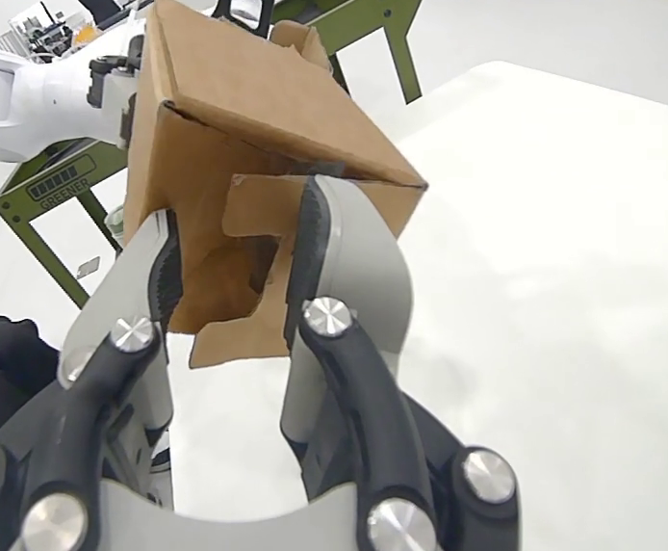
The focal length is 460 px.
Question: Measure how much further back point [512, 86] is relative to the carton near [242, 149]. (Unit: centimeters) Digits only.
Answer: 51

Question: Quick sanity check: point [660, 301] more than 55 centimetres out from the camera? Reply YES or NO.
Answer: NO

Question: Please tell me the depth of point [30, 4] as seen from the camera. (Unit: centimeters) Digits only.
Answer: 464

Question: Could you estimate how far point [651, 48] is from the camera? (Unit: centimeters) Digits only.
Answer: 182

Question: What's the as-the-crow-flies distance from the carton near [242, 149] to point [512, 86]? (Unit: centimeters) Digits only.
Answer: 62

